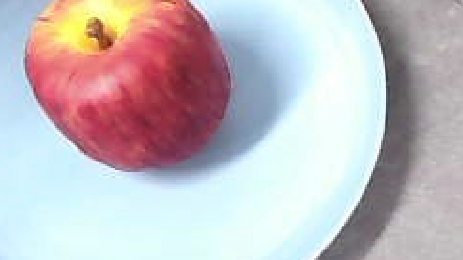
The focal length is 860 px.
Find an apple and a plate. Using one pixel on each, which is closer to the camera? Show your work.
Apple: at (127, 67), depth ≈ 29.4 cm
Plate: at (121, 253), depth ≈ 33.6 cm
Depths: 29.4 < 33.6
Closer: apple
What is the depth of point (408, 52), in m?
0.37
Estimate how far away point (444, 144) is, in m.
0.35
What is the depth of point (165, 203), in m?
0.34
